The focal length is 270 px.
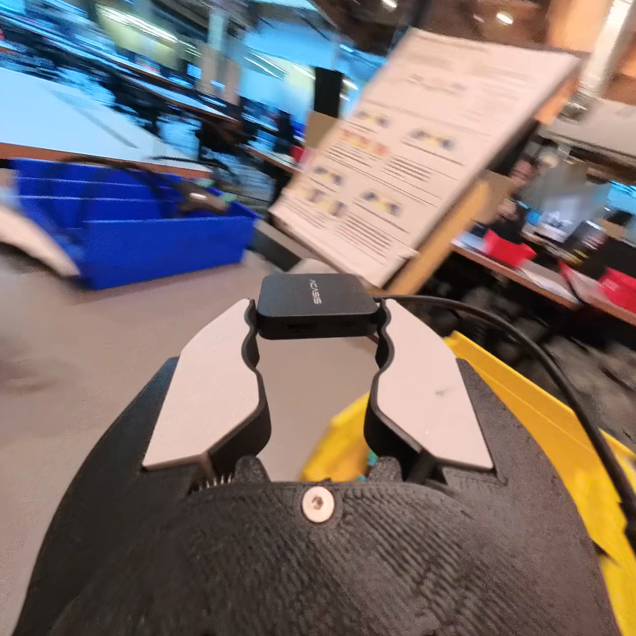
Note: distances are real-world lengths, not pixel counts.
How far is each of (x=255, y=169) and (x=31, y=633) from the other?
5798 mm

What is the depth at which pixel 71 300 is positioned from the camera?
33.9 cm

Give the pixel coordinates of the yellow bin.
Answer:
(516, 413)

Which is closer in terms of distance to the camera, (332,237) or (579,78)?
(332,237)

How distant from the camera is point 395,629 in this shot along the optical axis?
37 millimetres

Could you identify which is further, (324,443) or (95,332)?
(95,332)

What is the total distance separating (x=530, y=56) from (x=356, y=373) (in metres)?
0.556

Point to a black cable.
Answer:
(522, 339)

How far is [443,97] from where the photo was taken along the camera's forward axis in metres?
0.448

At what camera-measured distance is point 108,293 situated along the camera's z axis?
0.369m

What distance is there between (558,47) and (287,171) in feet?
14.013

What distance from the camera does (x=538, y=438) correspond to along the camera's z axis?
1.115ft

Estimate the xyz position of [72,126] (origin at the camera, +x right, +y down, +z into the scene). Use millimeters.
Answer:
(-738, -578, 803)

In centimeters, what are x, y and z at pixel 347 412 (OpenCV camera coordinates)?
(2.4, 7.5, 21.1)

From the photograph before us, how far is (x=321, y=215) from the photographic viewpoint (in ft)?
1.630

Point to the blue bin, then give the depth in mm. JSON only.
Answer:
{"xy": [155, 240], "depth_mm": 380}

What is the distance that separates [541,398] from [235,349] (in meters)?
0.400

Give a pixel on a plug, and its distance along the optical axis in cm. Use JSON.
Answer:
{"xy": [203, 199], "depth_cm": 48.7}

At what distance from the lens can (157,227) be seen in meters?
0.369

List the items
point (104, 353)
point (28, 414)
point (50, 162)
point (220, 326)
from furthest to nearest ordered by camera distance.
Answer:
point (50, 162) > point (104, 353) > point (28, 414) > point (220, 326)

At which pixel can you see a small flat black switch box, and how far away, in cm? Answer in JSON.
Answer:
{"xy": [315, 297], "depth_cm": 13.4}

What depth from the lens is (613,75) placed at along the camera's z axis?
426.9cm
